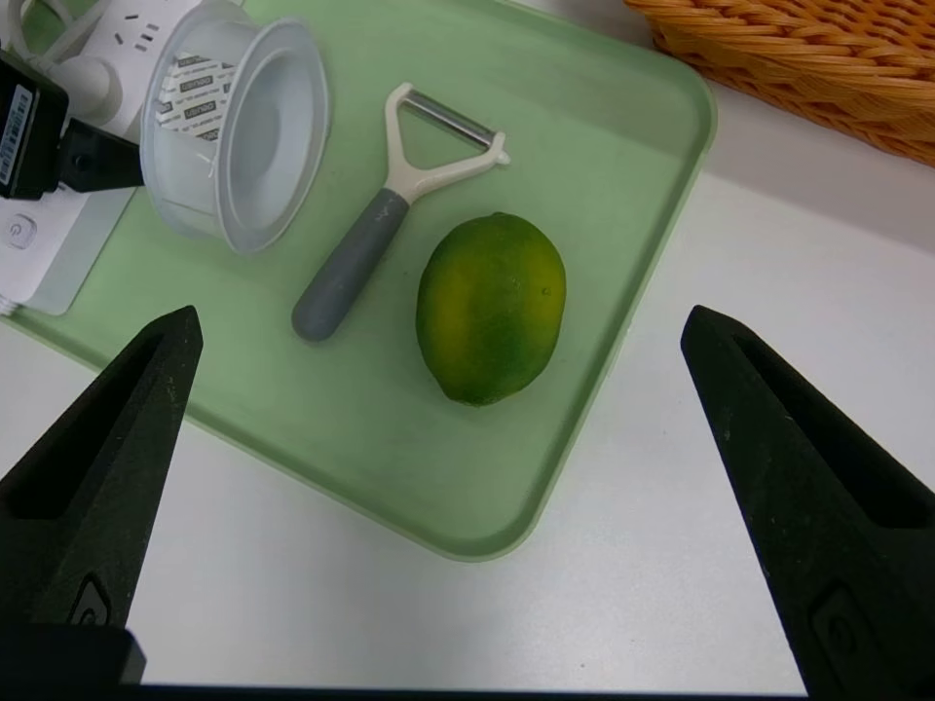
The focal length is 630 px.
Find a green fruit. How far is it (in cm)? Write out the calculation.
Pixel: (494, 276)
Edge pixels: (471, 404), (507, 214)
Span in pixels = sqrt((507 - 471)^2 + (404 - 214)^2) = 193 px
Real span ≈ 8.2 cm
Distance from the camera = focal length * real span / span in pixels = 630 * 8.2 / 193 = 26.8 cm
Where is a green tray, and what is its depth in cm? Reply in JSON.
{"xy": [334, 407], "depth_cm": 32.2}
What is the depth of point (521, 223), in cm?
26.9
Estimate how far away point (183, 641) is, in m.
0.316
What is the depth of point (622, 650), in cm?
28.9
